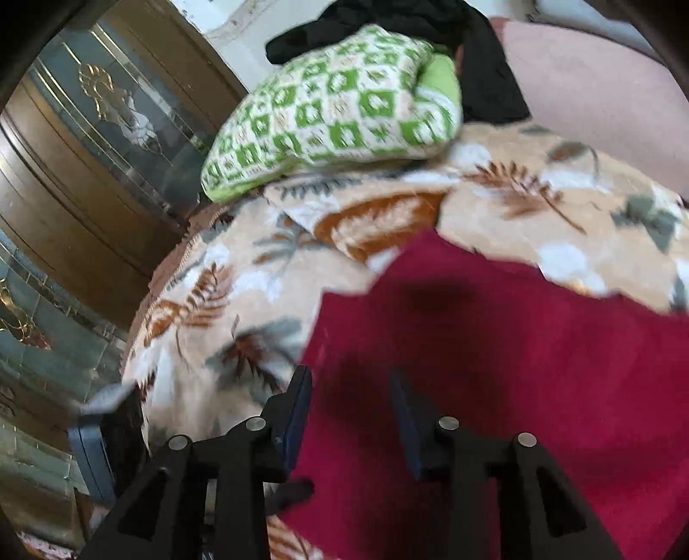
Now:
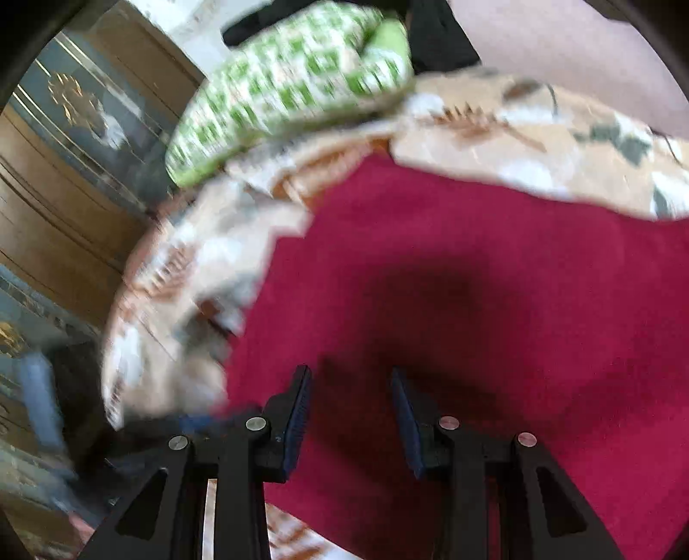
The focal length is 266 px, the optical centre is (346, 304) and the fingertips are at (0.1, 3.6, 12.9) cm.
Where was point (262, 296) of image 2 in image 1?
[311, 352]
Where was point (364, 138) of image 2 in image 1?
[412, 191]
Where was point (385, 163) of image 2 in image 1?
[437, 241]
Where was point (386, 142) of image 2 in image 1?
[434, 200]
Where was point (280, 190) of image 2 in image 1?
[325, 234]
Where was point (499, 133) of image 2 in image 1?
[541, 201]
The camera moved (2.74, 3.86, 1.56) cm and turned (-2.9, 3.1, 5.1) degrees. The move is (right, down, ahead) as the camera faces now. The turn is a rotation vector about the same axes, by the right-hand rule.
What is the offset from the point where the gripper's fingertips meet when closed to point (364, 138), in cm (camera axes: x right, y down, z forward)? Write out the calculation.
In image 1: (412, 191)
Lens distortion: too large to triangulate
Estimated depth ≈ 25.4 cm
Right of the camera ≈ 1.9 cm
Down from the camera ≈ -18.4 cm
Offset = (right, down, depth) − fingertips = (1.9, -18.4, 25.4) − (0.1, 3.6, 12.9) = (1.8, -22.0, 12.5) cm
Between the fingers? no
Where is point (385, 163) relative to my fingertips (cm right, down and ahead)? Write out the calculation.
In image 1: (437, 241)
Lens distortion: too large to triangulate
Estimated depth ≈ 17.3 cm
Right of the camera ≈ 2.8 cm
Down from the camera ≈ -10.3 cm
Offset = (right, down, depth) − fingertips = (2.8, -10.3, 17.3) − (0.1, 3.6, 12.9) = (2.7, -13.9, 4.4) cm
Between the fingers? no
